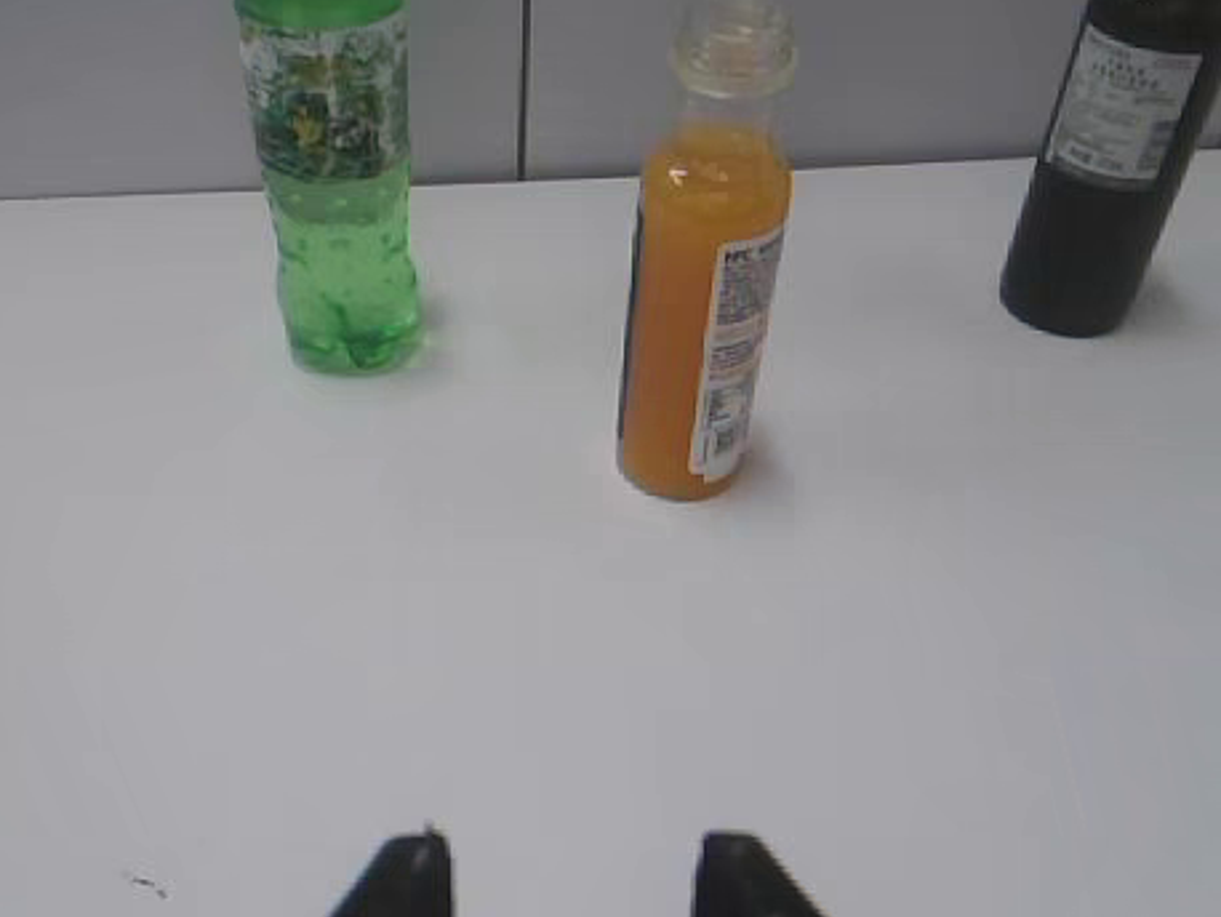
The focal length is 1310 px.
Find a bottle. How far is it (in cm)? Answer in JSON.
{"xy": [1153, 57], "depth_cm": 50.9}
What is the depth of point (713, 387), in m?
0.482
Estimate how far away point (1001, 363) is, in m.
0.602
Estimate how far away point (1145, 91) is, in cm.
52.0
